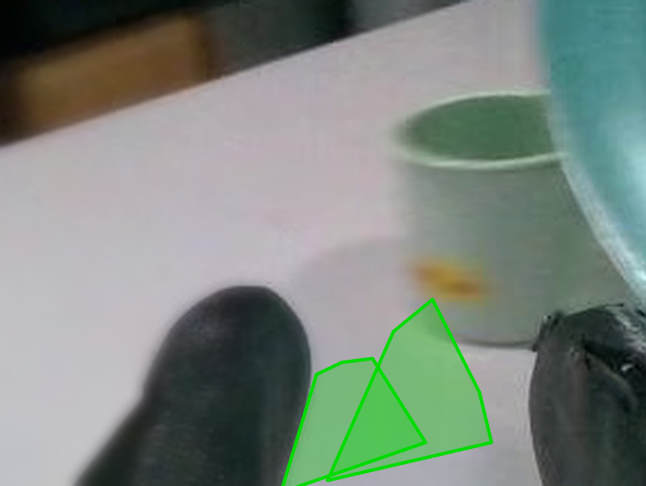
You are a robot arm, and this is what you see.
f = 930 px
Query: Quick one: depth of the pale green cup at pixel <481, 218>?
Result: 36.2 cm.
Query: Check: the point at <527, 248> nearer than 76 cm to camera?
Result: Yep.
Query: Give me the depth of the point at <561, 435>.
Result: 9.1 cm.
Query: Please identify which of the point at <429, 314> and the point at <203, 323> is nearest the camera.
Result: The point at <203, 323>.
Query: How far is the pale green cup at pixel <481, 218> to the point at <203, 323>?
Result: 28.2 cm.
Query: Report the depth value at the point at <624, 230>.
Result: 20.1 cm.
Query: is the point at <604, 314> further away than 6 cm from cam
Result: Yep.
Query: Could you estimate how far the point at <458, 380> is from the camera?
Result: 36.1 cm.
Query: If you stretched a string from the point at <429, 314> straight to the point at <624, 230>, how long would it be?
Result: 19.6 cm.
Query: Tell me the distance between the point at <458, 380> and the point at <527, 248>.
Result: 5.8 cm.
